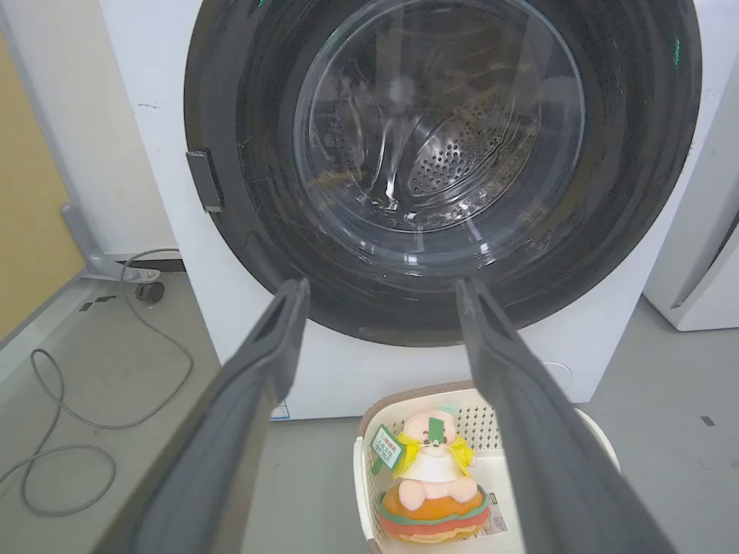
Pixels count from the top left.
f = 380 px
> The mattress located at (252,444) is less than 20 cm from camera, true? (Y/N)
not in the image
> Can you see a door? (Y/N)
Y
